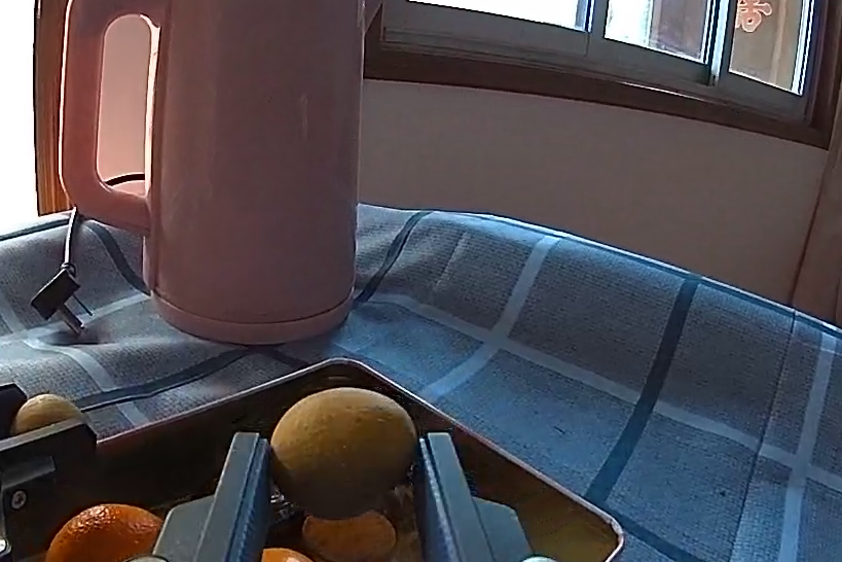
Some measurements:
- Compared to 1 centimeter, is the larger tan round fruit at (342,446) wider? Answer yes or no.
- yes
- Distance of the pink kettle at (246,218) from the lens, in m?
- about 0.357 meters
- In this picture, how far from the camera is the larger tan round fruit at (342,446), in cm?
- about 11.0 centimeters
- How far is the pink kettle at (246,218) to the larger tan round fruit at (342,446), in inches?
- about 10.3 inches
